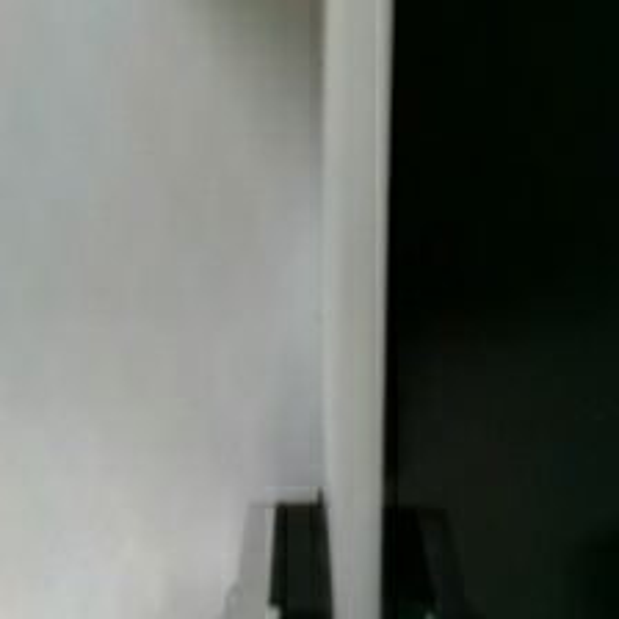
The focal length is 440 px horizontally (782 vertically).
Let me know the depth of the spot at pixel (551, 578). 102 mm.
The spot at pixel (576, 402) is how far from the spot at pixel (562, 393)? 4 mm.
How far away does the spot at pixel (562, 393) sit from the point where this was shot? 95 mm.
